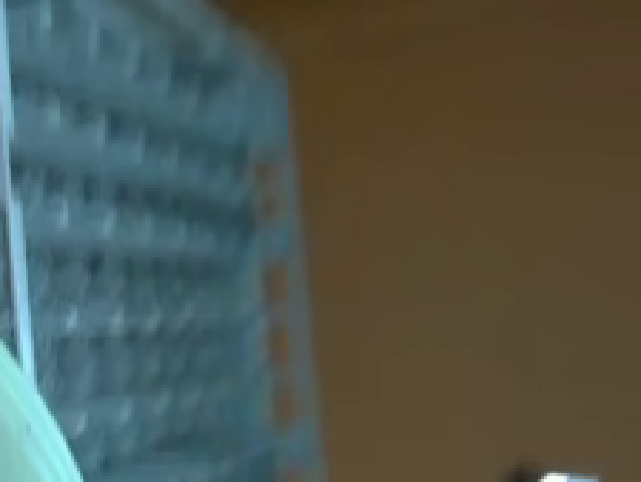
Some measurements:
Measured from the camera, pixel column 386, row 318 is 898 mm away.
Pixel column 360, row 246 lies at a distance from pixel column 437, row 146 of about 112 mm.
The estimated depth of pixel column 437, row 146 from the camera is 895 mm.
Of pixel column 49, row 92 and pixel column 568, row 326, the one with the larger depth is pixel column 568, row 326.
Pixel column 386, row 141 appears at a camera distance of 899 mm.
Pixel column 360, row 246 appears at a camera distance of 900 mm.
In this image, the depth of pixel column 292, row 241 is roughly 881 mm.
